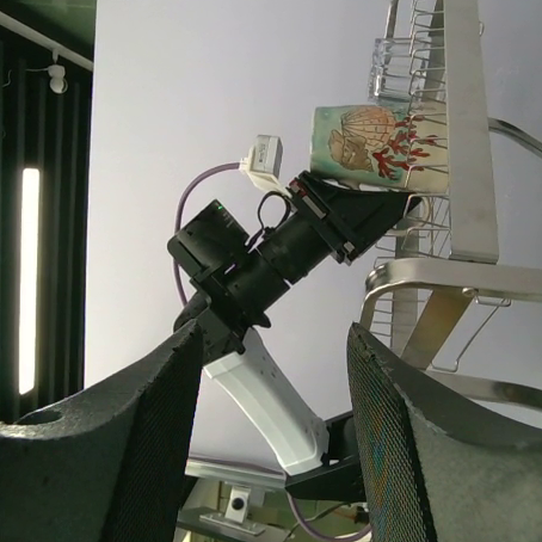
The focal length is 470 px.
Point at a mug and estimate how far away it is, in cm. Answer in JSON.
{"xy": [379, 146], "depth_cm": 44.7}
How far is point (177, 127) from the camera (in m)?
0.828
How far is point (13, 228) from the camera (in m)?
2.175
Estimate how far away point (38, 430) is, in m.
0.062
